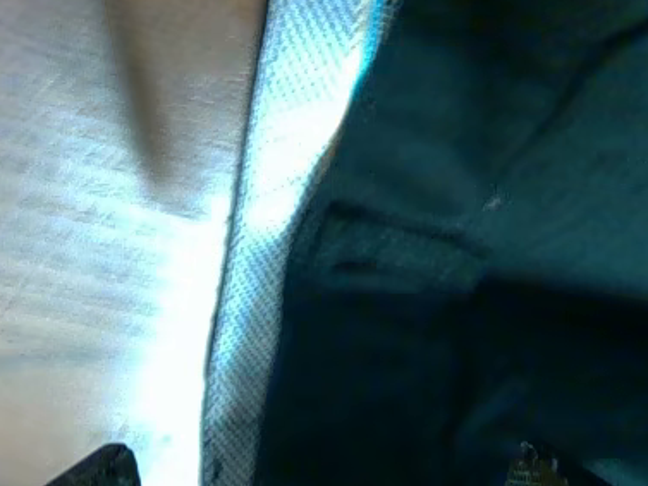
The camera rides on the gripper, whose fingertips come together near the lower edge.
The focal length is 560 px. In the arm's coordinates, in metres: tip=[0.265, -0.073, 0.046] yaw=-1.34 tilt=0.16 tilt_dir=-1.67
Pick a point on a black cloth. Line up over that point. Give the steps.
Black cloth: at (580, 267)
Going straight down, the gripper lands at: (290, 299)
Error right in the image ≈ 0.079 m
Error up in the image ≈ 0.005 m
Image right, in the arm's axes = (cos(yaw), sin(yaw)) = (cos(-1.34), sin(-1.34)) = (0.229, -0.973)
Image up, in the arm's axes = (-sin(yaw), cos(yaw)) = (0.973, 0.229)
Move = error right × image right + error up × image up = 0.079 × (0.229, -0.973) + 0.005 × (0.973, 0.229) = (0.023, -0.076) m
New position = tip + move = (0.265, -0.073) + (0.023, -0.076) = (0.288, -0.149) m
Distance to move = √(0.023² + (-0.076)²) = 0.079 m
Lined up to begin with (within 0.02 m)? 0.079 ≥ 0.02, so no
